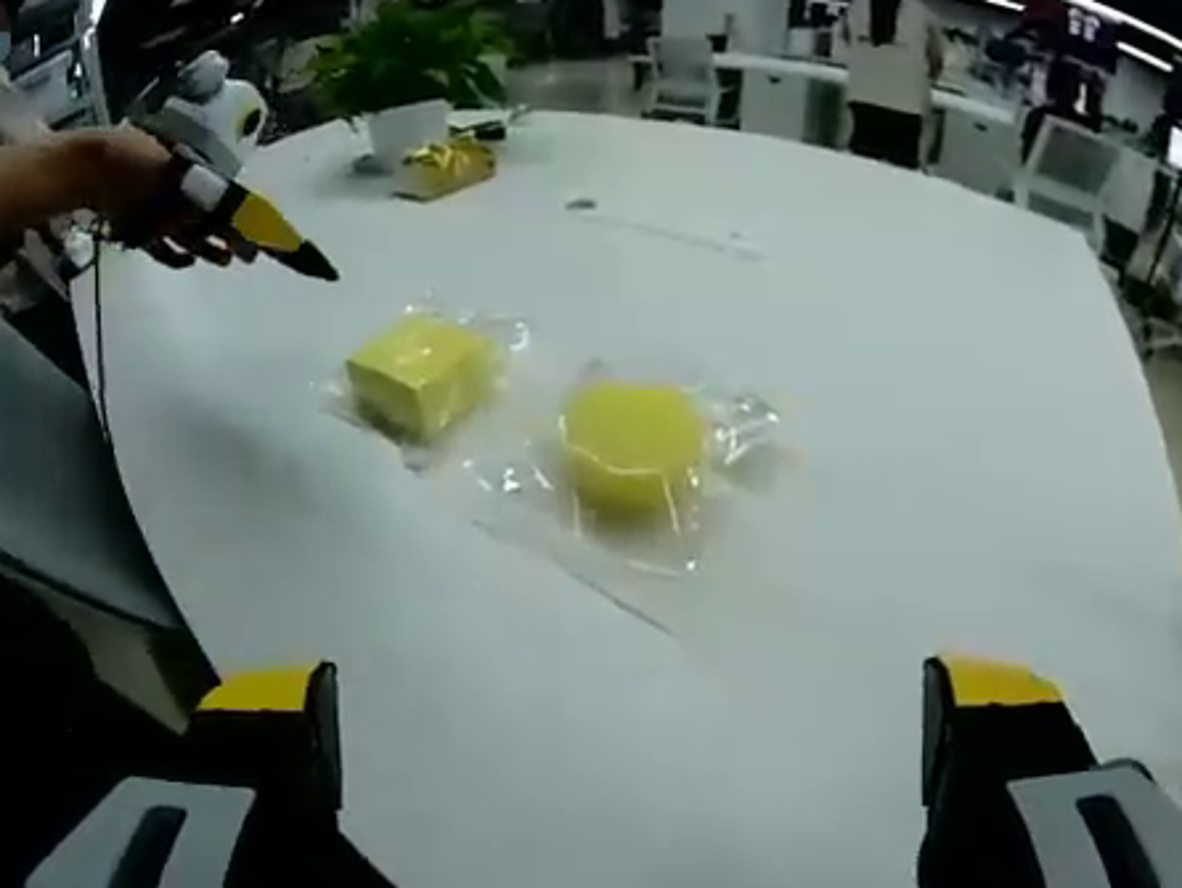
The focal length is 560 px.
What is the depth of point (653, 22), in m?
4.554
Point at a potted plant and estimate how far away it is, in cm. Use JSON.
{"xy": [425, 59], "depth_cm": 73.8}
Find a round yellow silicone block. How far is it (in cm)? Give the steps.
Pixel: (632, 438)
Edges: (565, 450), (700, 450)
Span in pixels = 700 - 565 = 135 px
True span ≈ 7.0 cm
Distance from the camera = focal length * true span / span in pixels = 560 * 7.0 / 135 = 29.0 cm
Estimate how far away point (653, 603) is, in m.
0.260
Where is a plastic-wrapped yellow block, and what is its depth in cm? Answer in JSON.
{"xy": [420, 377], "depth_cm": 33.3}
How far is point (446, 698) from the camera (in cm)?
22.1
